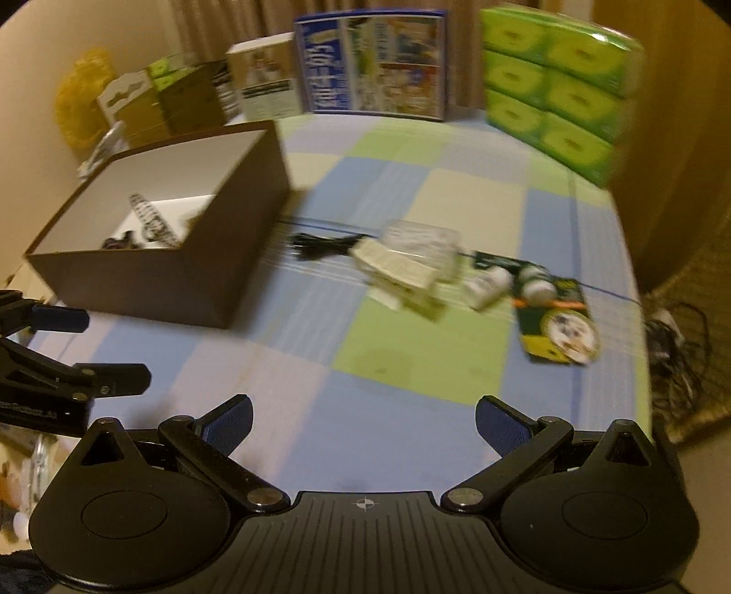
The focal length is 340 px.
Along the camera's viewing axis, pixel (198,228) is 26.5 centimetres out.
Weighing pixel (643,280) against pixel (447,275) for camera distance, the nearer is pixel (447,275).
In the real scene, pixel (198,228) and pixel (539,226) are separated by 39.8 centimetres, point to point.
Pixel (411,370) is at a depth of 30.0 centimetres.
The distance separating pixel (569,328) and pixel (411,370) is roughly 17.0 centimetres.
Pixel (395,105) lies at roughly 57.5 centimetres from the camera.
Of the two, pixel (569,328) and pixel (539,226), the one nearest the camera is pixel (569,328).
The vector from pixel (643,280) to pixel (395,105) has a length of 83.9 centimetres.
